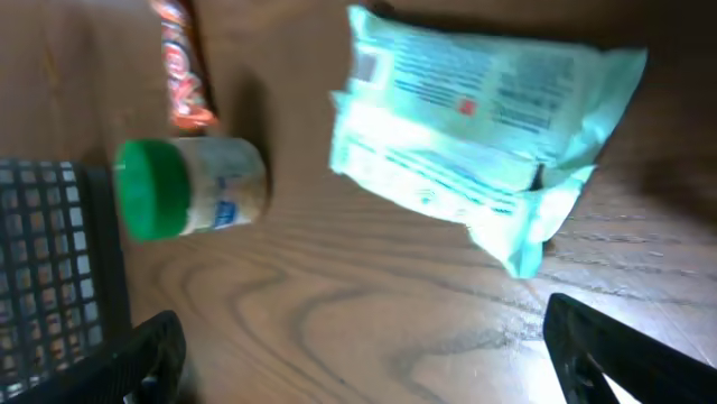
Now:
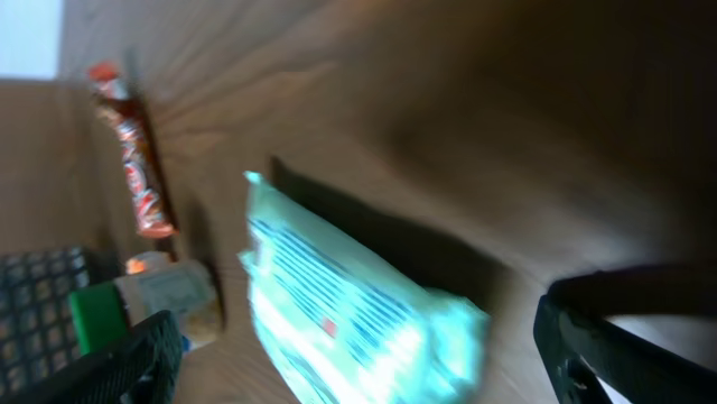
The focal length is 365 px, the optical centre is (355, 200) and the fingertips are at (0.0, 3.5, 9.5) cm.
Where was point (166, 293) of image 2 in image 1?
[222, 155]
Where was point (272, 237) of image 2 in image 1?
[394, 49]
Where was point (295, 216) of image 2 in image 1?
[419, 29]
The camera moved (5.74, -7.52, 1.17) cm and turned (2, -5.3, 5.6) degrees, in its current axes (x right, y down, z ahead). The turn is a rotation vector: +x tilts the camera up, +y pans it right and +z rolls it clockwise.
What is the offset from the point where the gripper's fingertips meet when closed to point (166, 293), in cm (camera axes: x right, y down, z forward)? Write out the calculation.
Match in image 1: (222, 155)
Lens distortion: small
With the camera's turn undone = (222, 155) rotated by (-2, 5.3, -5.6) degrees = (256, 180)
Parallax in y = 180 - 293 = -113 px
Pixels from centre = 180 - 200 = -20 px
Depth = (focal length * move down - pixels from centre * move ahead) / parallax = (365 * (-7.52) - (-20) * 1.17) / (-113) = (-2744.8 - (-23.4)) / (-113) = -2721.4 / (-113) = 24.1 cm
Right of the camera = (x - centre x) * depth / focal length = (166 - 355) * 24.1 / 365 = -12.5 cm
Down from the camera = (y - centre y) * depth / focal length = (293 - 200) * 24.1 / 365 = 6.1 cm
Offset = (right, down, depth) - fingertips = (-12.5, 6.1, 24.1) - (0.0, 3.5, 9.5) = (-12.5, 2.6, 14.6) cm
Is that point where the fingertips would close? no
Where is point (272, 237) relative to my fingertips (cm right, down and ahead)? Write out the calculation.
Match in image 1: (394, 49)
Lens distortion: small
With the camera's turn undone = (394, 49) rotated by (-2, 5.3, -5.6) degrees = (413, 57)
Parallax in y = 57 - 237 = -180 px
Pixels from centre = 57 - 200 = -143 px
Depth = (focal length * move down - pixels from centre * move ahead) / parallax = (365 * (-7.52) - (-143) * 1.17) / (-180) = (-2744.8 - (-167.31)) / (-180) = -2577.49 / (-180) = 14.3 cm
Right of the camera = (x - centre x) * depth / focal length = (272 - 355) * 14.3 / 365 = -3.3 cm
Down from the camera = (y - centre y) * depth / focal length = (237 - 200) * 14.3 / 365 = 1.4 cm
Offset = (right, down, depth) - fingertips = (-3.3, 1.4, 14.3) - (0.0, 3.5, 9.5) = (-3.3, -2.1, 4.8) cm
Is that point where the fingertips would close? no
